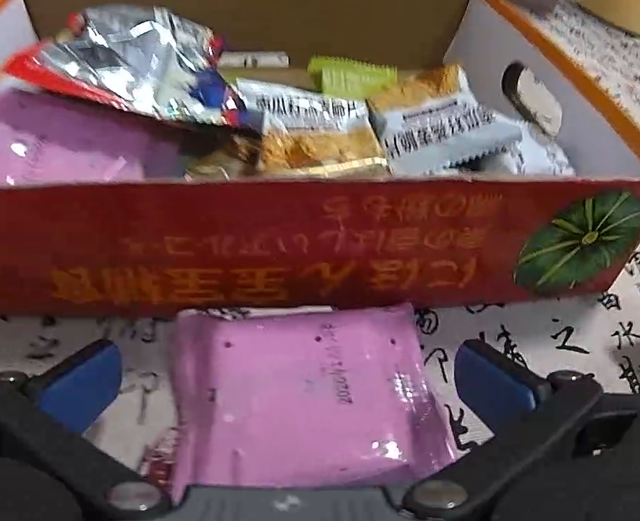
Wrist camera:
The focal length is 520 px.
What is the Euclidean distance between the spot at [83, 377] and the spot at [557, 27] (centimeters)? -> My estimate is 57.4 cm.
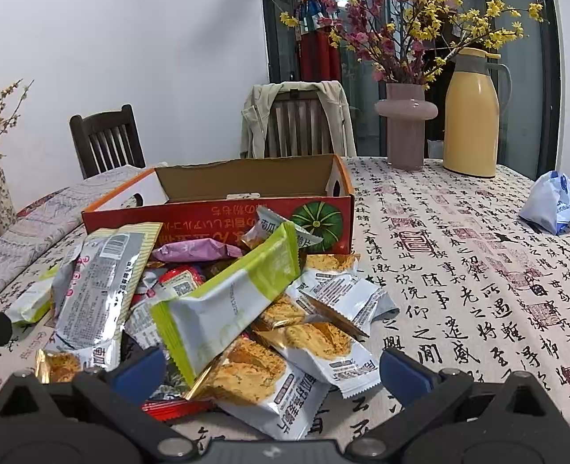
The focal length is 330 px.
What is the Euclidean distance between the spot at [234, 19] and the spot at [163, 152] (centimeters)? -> My estimate is 100.4 cm.
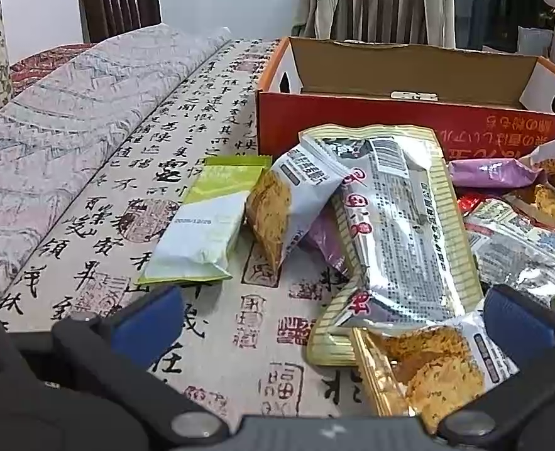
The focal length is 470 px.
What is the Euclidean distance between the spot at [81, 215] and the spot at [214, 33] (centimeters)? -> My estimate is 57.8 cm.
